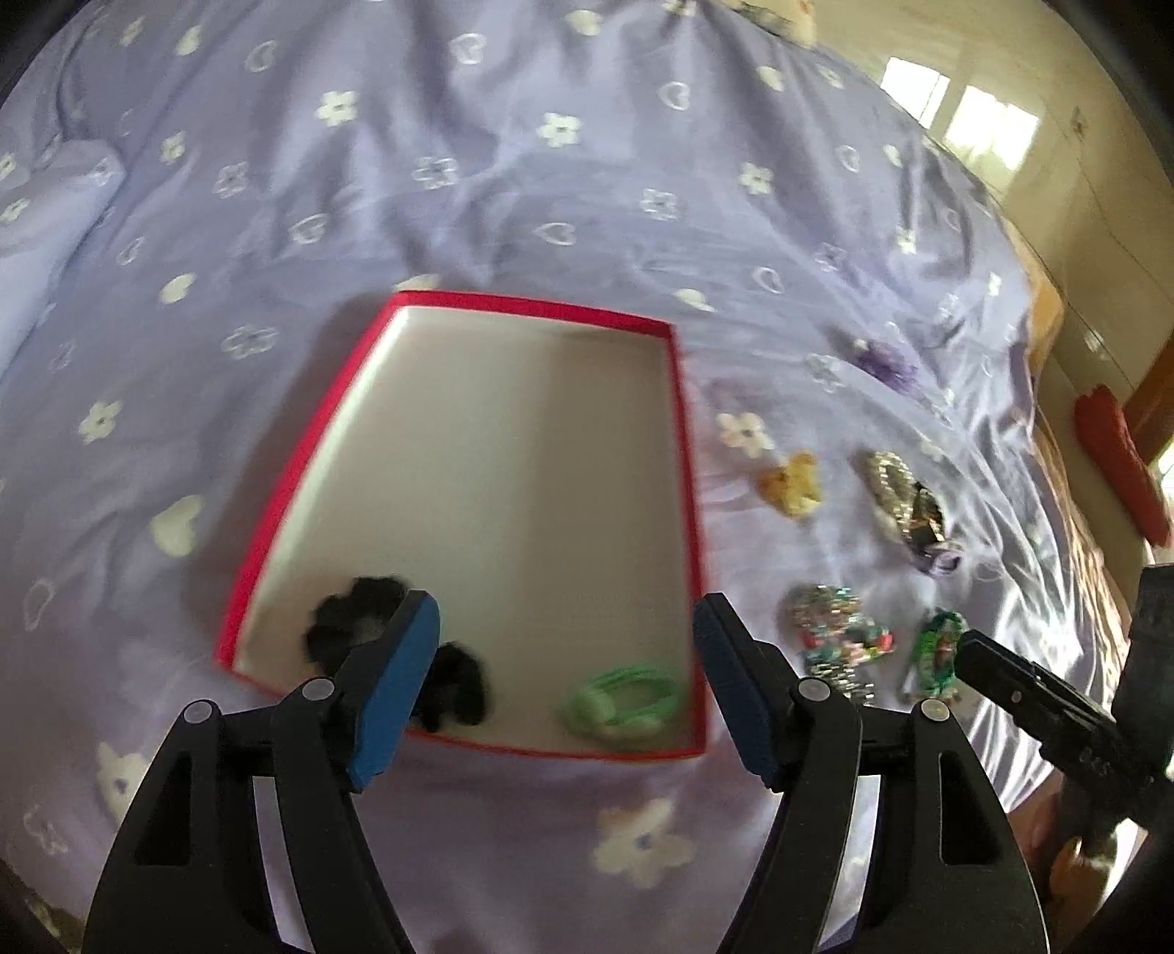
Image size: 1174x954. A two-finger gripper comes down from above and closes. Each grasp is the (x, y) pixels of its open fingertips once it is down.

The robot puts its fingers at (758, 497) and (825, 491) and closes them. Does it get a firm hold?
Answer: Yes

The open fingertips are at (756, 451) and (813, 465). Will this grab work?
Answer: No

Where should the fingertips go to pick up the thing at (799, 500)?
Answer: [[754, 490], [825, 486]]

